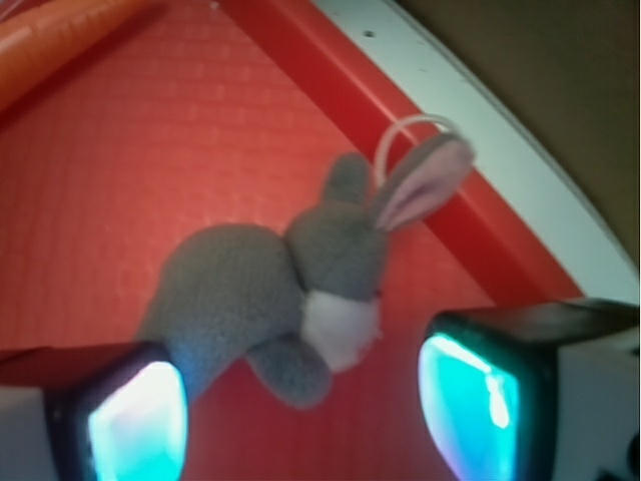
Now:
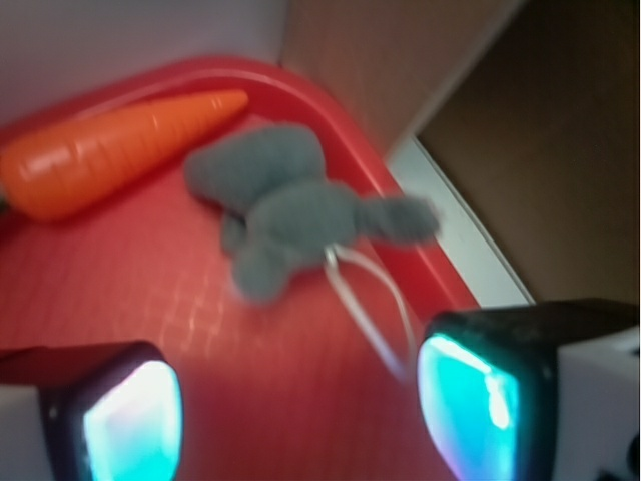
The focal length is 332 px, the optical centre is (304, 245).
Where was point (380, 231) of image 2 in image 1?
moved
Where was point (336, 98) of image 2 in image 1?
out of view
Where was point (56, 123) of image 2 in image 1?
out of view
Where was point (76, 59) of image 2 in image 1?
out of view
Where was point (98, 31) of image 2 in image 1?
out of view
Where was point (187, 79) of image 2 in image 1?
out of view
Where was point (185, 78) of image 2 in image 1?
out of view
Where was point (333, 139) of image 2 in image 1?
out of view
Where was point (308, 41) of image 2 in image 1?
out of view
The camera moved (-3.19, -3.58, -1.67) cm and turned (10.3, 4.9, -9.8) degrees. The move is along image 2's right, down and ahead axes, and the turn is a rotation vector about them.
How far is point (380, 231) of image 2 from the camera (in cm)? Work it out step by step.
In image 1: it moved, so can't triangulate
Estimated depth: about 9.6 cm
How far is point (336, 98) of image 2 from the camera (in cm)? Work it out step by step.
In image 1: out of view, so can't triangulate
Estimated depth: about 13.6 cm
